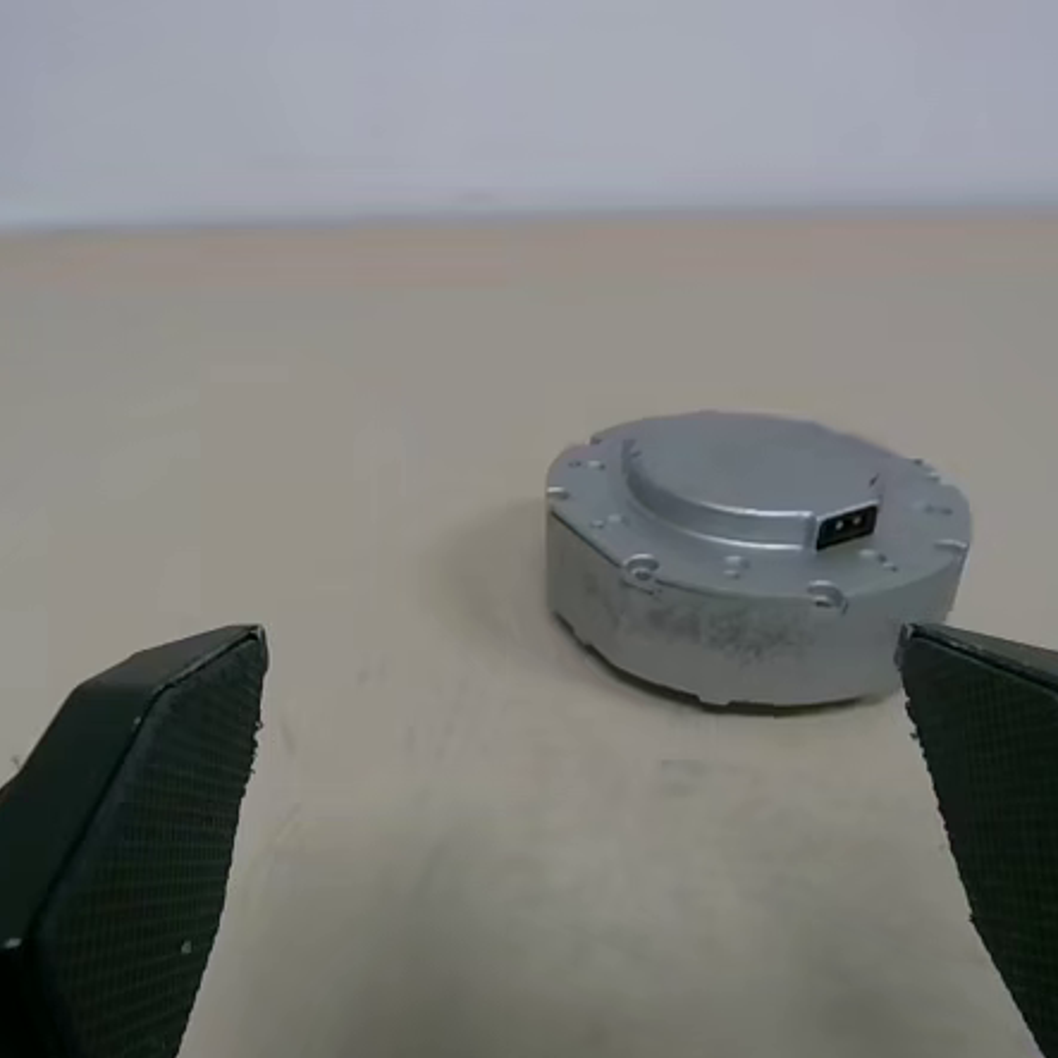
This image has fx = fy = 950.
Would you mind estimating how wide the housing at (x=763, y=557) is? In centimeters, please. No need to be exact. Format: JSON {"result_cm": 8}
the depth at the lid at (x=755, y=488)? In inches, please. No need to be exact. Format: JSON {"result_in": 8}
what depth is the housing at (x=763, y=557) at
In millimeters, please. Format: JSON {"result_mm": 183}
